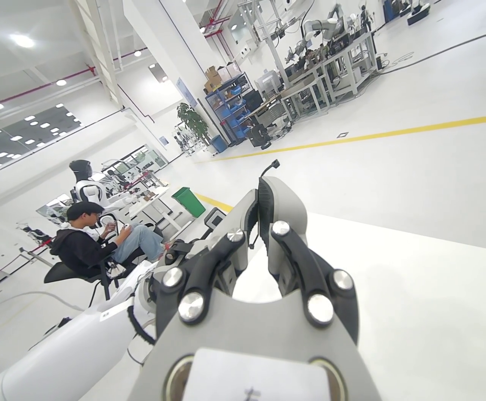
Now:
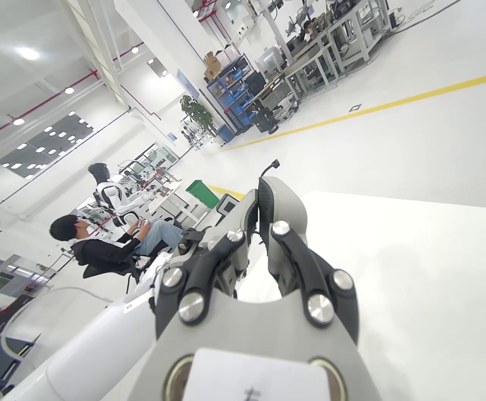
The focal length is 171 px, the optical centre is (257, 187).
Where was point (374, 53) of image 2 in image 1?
[362, 88]
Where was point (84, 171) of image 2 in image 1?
[62, 166]
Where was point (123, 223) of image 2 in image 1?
[99, 225]
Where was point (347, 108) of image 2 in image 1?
[335, 134]
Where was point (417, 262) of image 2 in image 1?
[388, 286]
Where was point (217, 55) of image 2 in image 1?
[219, 70]
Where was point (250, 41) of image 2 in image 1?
[252, 61]
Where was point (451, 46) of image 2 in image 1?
[427, 91]
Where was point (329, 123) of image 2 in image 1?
[319, 146]
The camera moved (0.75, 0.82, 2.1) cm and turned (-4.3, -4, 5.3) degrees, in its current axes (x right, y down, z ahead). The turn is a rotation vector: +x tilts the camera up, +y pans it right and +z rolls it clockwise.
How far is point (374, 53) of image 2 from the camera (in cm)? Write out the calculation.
Same point in image 1: (362, 88)
Lens distortion: small
Corrected for the turn = (362, 88) rotated by (4.3, 4, -5.3) degrees = (374, 54)
Parallax in y = 54 − 53 = 1 px, too small to triangulate
Estimated depth ≈ 299.5 cm
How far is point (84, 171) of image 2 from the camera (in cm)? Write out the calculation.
Same point in image 1: (62, 166)
Lens distortion: small
Corrected for the turn = (62, 166) rotated by (4.3, 4, -5.3) degrees = (85, 171)
Parallax in x = 85 − 84 = 1 px, too small to triangulate
Estimated depth ≈ 524.7 cm
